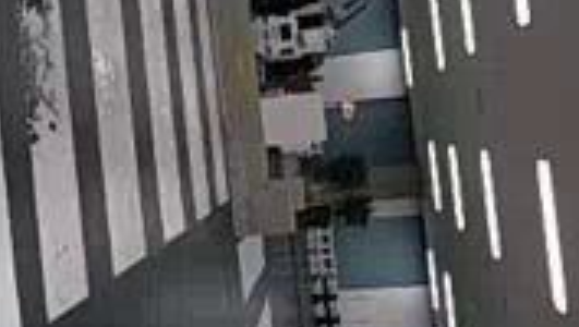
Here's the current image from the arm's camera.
1. What is the depth value of the spot at pixel (564, 148)? In m, please. Round it.
5.8 m
2. For this image, is the camera closer to the spot at pixel (73, 207) or not, when compared with the spot at pixel (279, 80)? Reply YES or NO.
YES
3. From where this photo was taken, how far away is the spot at pixel (446, 148)? In m, please. Round it.
11.4 m
4. the depth at the spot at pixel (175, 256)? In m, please. Round it.
4.3 m
